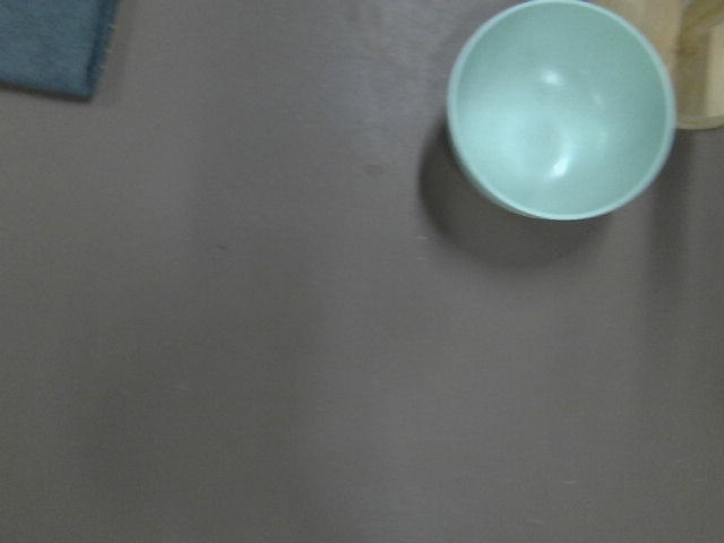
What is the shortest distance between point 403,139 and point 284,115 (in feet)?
0.268

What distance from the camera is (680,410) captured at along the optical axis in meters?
0.348

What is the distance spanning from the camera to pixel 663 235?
1.177ft

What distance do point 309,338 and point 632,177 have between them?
0.219 metres

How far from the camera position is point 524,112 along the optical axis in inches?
13.69

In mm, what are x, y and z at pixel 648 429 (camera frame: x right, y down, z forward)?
(189, 106, 346)

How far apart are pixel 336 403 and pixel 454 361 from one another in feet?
0.267

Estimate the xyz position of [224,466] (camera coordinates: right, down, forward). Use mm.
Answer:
(-88, 124, 330)

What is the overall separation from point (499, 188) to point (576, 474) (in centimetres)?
19.3

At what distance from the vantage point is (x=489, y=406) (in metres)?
0.342

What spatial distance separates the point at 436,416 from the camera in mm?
340

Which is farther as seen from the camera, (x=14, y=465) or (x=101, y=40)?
(x=101, y=40)

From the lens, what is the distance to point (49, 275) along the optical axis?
0.335 metres

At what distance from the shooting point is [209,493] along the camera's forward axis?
328mm

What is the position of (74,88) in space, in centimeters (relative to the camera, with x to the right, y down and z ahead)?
(-19.0, -11.9, 34.3)

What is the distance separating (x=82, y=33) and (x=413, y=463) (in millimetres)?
354

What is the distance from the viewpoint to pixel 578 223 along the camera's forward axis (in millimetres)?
356

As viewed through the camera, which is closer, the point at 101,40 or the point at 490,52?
the point at 490,52

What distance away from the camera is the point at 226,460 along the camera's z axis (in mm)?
331

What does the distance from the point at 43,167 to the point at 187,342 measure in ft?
0.486
